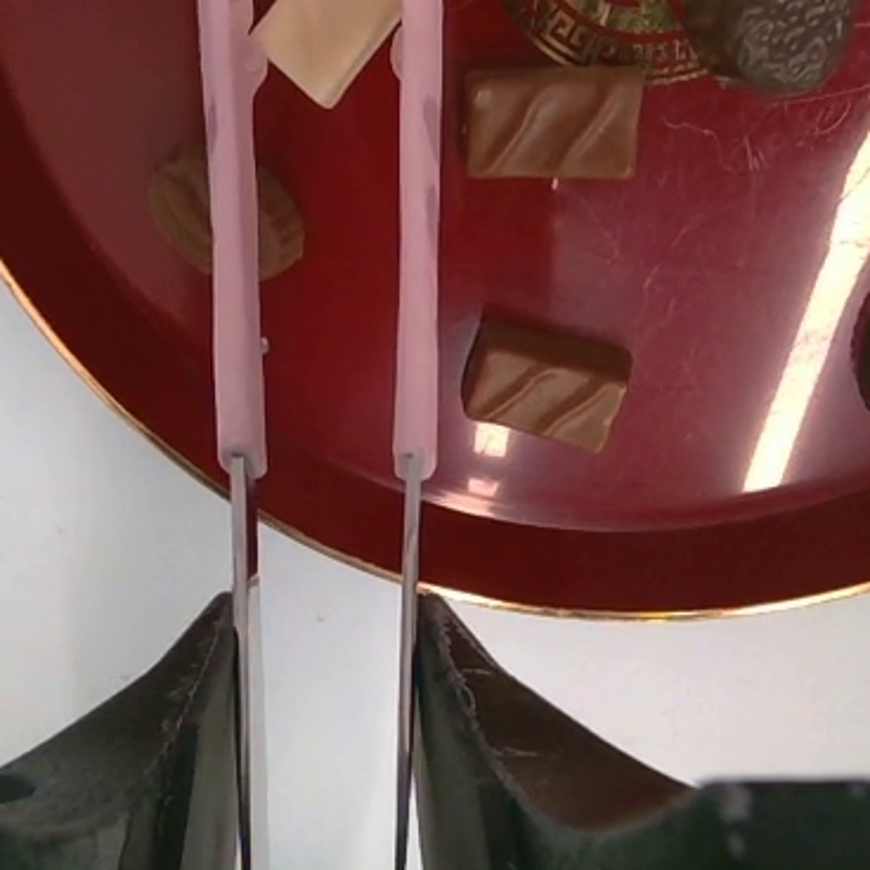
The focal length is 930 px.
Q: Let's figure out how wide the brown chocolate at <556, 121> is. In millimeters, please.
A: Roughly 20 mm.
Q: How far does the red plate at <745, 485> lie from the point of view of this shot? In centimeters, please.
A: Roughly 22.3 cm.
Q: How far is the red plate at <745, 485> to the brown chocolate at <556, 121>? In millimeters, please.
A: Roughly 101 mm.
